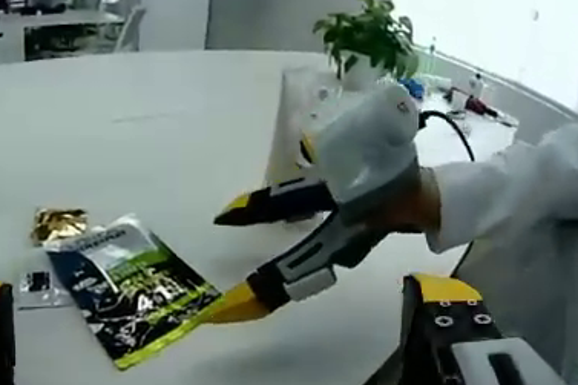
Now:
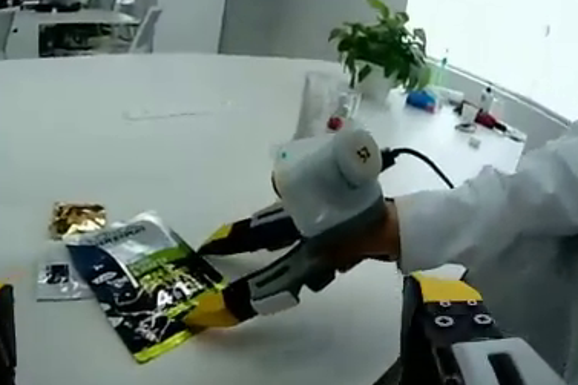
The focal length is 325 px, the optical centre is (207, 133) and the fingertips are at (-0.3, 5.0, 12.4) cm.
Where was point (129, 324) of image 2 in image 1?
[110, 330]
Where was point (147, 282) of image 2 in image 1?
[127, 287]
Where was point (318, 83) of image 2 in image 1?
[294, 80]
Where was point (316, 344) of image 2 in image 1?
[309, 344]
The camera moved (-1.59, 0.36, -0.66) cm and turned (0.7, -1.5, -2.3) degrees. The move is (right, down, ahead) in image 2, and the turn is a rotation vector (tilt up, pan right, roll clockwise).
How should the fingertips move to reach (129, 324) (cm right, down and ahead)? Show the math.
Match in image 1: (110, 330)
Lens distortion: too large to triangulate
Depth by eye ~ 23.7 cm
Right of the camera ~ -6.6 cm
Down from the camera ~ 16.3 cm
From the fingertips = (right, down, depth) - fingertips = (-6.6, 16.3, 23.7) - (-0.3, 5.0, 12.4) = (-6.3, 11.3, 11.3) cm
Between the fingers? no
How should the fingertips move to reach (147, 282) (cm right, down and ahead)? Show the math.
Match in image 1: (127, 287)
Lens distortion: too large to triangulate
Depth by eye ~ 28.2 cm
Right of the camera ~ -5.6 cm
Down from the camera ~ 14.2 cm
From the fingertips = (right, down, depth) - fingertips = (-5.6, 14.2, 28.2) - (-0.3, 5.0, 12.4) = (-5.3, 9.2, 15.8) cm
Between the fingers? no
